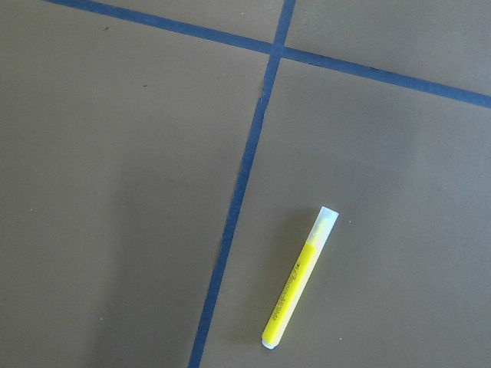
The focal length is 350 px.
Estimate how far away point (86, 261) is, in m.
0.328
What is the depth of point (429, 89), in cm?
31.7
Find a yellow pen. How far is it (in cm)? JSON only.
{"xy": [297, 280], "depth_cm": 31.2}
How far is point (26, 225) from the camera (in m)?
0.330
